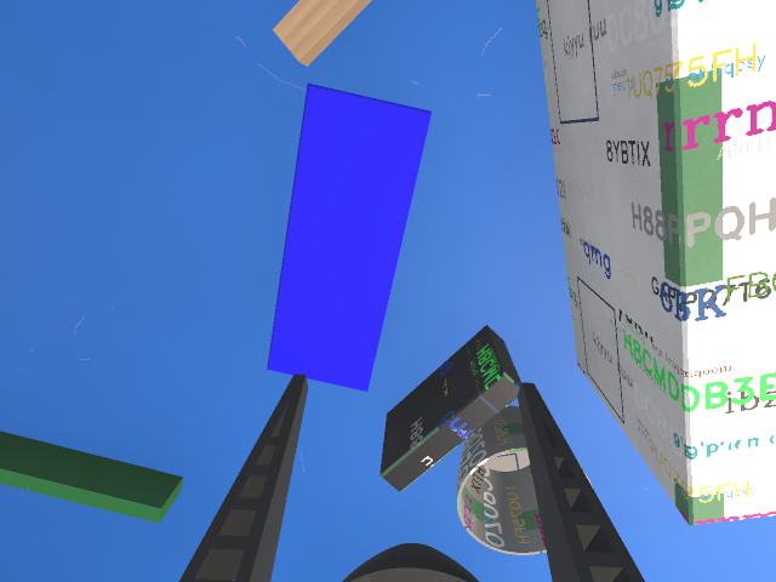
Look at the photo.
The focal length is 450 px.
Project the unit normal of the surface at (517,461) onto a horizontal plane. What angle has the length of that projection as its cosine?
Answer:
Roughly 90 degrees.
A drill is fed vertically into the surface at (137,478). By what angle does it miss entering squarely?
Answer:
Roughly 90 degrees.
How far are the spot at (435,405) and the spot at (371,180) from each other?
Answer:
Roughly 9.9 centimetres.
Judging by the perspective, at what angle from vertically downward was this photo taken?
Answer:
Roughly 19 degrees.
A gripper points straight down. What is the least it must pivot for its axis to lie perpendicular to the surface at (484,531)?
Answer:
Roughly 85 degrees.
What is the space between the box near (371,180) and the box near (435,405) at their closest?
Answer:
Roughly 2.7 centimetres.
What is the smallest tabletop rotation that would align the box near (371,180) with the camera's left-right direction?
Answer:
Roughly 78 degrees.
